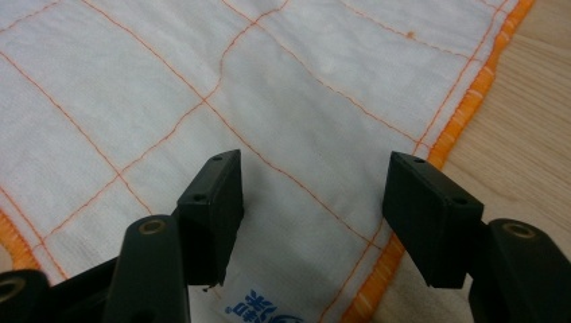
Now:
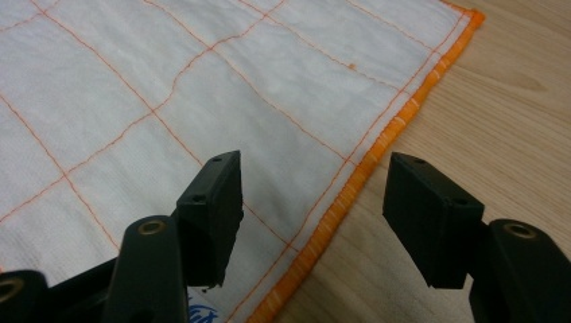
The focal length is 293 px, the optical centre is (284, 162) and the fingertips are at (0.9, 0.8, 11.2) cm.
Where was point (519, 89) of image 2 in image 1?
out of view
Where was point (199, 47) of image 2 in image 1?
[242, 22]
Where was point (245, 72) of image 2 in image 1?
[295, 49]
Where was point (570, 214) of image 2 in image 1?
out of view
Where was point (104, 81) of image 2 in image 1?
[148, 68]
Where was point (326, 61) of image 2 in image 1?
[380, 31]
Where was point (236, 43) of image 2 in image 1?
[278, 17]
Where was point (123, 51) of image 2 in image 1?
[162, 32]
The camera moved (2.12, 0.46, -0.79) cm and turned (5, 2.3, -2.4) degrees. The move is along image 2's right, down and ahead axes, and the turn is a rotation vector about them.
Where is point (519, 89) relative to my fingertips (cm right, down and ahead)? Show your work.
Match in image 1: out of view, so can't triangulate
Depth ≈ 15.5 cm
Right of the camera ≈ 12.6 cm
Down from the camera ≈ -3.9 cm
From the fingertips = (right, down, depth) - fingertips = (12.6, -3.9, 15.5) - (0.9, 0.8, 11.2) = (11.7, -4.7, 4.3) cm
Between the fingers? no
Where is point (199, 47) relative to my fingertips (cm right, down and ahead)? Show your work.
Match in image 1: (242, 22)
Lens distortion: small
With the camera's turn undone = (242, 22) rotated by (-5, -2.3, 2.4) degrees = (237, 50)
Parallax in x = 237 - 199 = 38 px
Pixels from centre = 237 - 284 = -47 px
Depth = (focal length · move right - pixels from centre · move ahead) / parallax = (293 · 2.12 - (-47) · (-0.79)) / 38 = (621.16 - 37.13) / 38 = 584.03 / 38 = 15.4 cm
Right of the camera = (x - centre x) · depth / focal length = (199 - 284) · 15.4 / 293 = -4.5 cm
Down from the camera = (y - centre y) · depth / focal length = (47 - 162) · 15.4 / 293 = -6.0 cm
From the fingertips = (right, down, depth) - fingertips = (-4.5, -6.0, 15.4) - (0.9, 0.8, 11.2) = (-5.4, -6.8, 4.2) cm
Between the fingers? no
